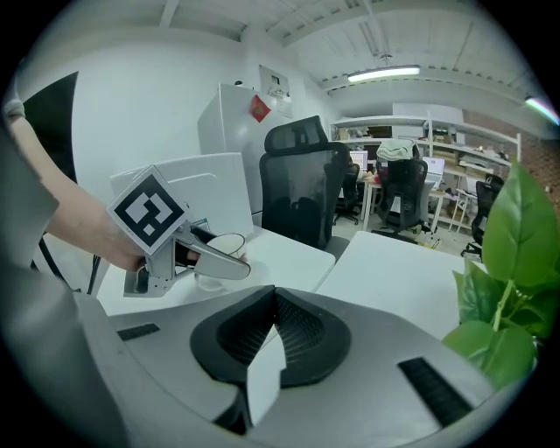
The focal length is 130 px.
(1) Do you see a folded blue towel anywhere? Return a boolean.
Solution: False
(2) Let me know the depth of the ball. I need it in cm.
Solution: No ball in this image
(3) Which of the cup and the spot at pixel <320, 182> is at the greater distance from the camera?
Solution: The spot at pixel <320, 182>
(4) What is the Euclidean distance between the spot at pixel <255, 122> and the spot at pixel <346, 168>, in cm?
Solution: 63.4 cm
